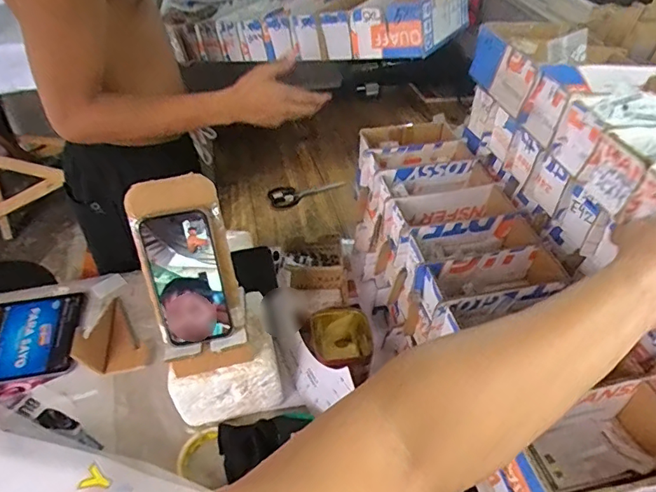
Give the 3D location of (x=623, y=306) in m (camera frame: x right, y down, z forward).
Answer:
(0.213, 0.044, 0.355)

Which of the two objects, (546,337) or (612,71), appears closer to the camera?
(546,337)

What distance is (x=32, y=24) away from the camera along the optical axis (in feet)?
1.635

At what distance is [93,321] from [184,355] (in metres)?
0.304

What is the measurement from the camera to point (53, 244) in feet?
7.419

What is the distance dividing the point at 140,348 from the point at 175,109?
1.281 feet

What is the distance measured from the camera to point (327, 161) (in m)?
1.404

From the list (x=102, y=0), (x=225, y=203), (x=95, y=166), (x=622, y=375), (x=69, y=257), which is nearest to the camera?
(x=622, y=375)

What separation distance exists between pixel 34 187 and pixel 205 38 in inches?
70.29

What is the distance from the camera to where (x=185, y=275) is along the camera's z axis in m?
0.580

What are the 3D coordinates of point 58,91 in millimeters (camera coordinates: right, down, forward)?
(-383, -219, 700)

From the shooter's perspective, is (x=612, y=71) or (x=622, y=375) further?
(x=612, y=71)

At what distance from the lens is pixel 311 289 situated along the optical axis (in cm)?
86.3

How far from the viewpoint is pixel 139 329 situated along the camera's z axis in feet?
2.796

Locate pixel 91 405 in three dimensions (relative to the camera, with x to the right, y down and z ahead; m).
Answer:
(-0.357, 0.241, 0.741)

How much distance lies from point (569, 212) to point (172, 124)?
591 millimetres

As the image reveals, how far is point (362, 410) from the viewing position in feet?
0.950

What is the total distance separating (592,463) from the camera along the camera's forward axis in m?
0.469

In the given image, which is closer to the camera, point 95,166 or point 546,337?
point 546,337

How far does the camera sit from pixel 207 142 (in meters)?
1.099

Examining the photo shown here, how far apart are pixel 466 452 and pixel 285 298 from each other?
50.4 cm

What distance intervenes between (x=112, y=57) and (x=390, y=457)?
710 millimetres

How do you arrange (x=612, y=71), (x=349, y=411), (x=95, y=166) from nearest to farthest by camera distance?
1. (x=349, y=411)
2. (x=612, y=71)
3. (x=95, y=166)
